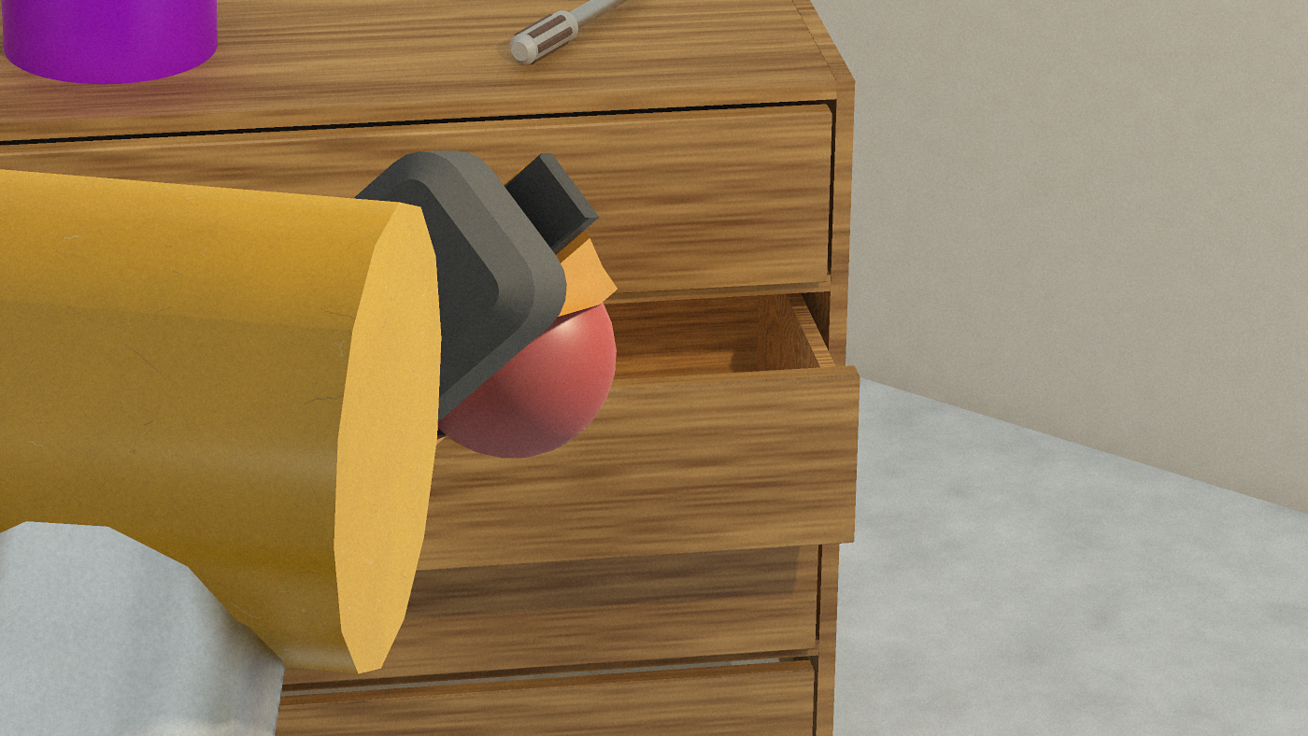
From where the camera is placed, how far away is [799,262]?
244.6cm

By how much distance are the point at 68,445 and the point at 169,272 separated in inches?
1.10

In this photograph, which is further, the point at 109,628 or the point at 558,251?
the point at 558,251

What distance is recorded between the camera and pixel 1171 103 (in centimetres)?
314.8

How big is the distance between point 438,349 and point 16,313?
0.078 m

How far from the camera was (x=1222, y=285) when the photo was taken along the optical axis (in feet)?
10.411

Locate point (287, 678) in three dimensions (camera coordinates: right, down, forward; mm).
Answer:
(-191, 162, 2497)

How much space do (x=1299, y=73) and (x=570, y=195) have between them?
2241 mm

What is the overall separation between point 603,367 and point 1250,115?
2186 millimetres

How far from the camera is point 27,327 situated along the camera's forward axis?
663 mm

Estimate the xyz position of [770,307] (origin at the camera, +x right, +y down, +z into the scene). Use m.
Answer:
(0.062, -0.032, 2.559)

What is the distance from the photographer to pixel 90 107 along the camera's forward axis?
2375 millimetres

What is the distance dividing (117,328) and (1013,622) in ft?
7.919

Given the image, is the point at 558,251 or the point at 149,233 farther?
the point at 558,251

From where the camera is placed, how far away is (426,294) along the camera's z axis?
70.4 cm

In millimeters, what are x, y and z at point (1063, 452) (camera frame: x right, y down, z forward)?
(280, 58, 3276)

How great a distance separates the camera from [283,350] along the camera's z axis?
65.7 centimetres

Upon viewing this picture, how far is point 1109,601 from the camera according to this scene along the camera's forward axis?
307.7 centimetres

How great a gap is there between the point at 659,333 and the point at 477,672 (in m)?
0.213

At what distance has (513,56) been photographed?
2.433m
